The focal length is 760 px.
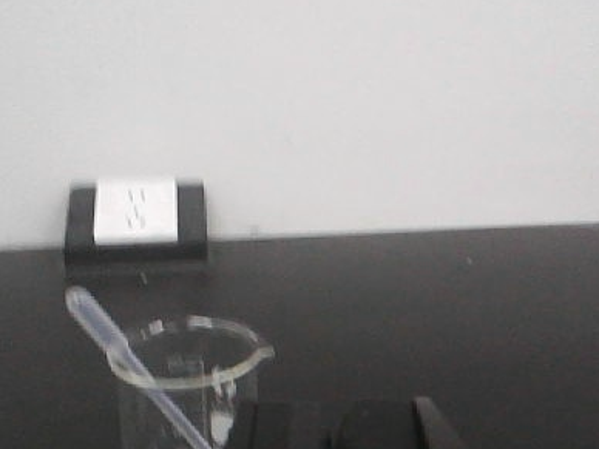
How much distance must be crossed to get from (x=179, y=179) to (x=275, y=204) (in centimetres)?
11.1

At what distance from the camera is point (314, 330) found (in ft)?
2.069

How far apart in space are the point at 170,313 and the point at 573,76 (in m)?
0.536

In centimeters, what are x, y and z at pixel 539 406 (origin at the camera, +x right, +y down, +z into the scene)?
(16.2, 12.3, 50.6)

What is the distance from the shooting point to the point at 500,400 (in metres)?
0.516

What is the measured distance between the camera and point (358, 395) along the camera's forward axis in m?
0.526

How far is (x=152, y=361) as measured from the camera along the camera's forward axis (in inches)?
15.91

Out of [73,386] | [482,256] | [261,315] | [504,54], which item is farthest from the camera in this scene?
[504,54]

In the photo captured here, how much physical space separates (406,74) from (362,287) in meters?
0.270

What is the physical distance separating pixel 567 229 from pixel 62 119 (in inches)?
23.06

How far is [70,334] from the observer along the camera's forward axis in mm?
637

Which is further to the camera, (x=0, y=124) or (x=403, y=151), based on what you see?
(x=403, y=151)

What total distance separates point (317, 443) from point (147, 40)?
2.515 ft

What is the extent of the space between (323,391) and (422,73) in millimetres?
449

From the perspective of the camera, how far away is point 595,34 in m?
0.865

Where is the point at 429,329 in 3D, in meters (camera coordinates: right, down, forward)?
(0.109, 0.088, 0.629)

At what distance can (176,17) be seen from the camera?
0.815 meters

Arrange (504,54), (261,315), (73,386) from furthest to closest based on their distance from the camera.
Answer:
(504,54)
(261,315)
(73,386)

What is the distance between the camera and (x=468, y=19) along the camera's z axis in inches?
33.28

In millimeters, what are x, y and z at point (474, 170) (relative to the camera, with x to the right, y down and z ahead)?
(207, -64, 897)

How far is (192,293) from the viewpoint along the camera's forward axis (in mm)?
721

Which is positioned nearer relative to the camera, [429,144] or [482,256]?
[482,256]

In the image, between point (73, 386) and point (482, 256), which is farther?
point (482, 256)
